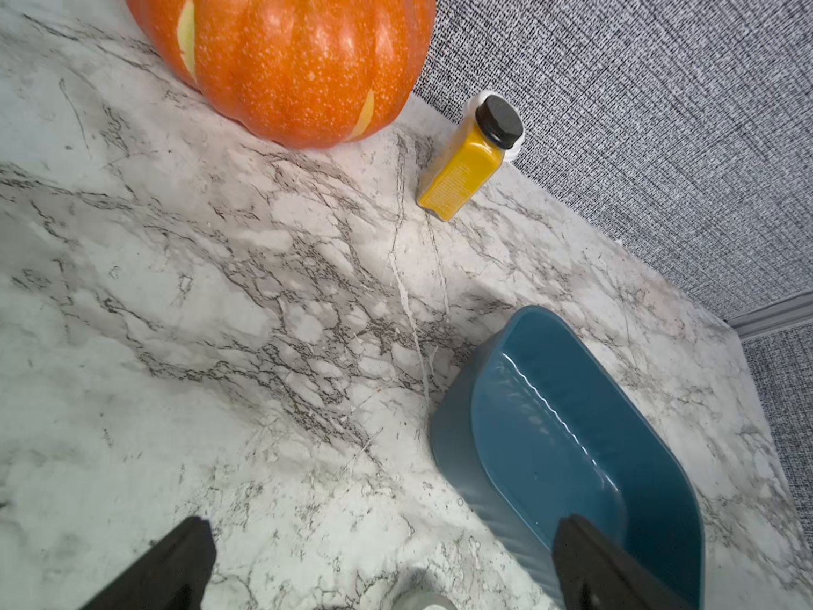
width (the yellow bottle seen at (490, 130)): 4.7cm
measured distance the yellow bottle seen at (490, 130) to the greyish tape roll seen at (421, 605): 32.2cm
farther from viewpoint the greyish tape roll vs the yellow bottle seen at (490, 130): The yellow bottle
